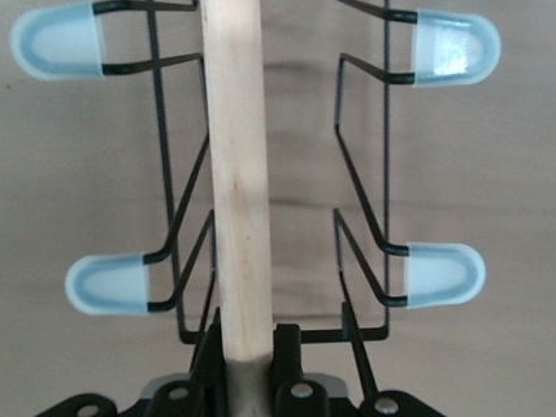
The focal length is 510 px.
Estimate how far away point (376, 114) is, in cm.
31.7
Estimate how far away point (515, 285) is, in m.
0.34
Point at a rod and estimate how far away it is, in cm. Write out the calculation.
Position in the image: (233, 105)
Opposite edges: (211, 158), (267, 154)
Size in the image = sqrt((267 - 211)^2 + (158 - 154)^2) = 56 px
True size ≈ 1.4 cm
Distance = focal length * true size / size in the image = 510 * 1.4 / 56 = 12.8 cm
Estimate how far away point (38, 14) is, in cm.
13.2
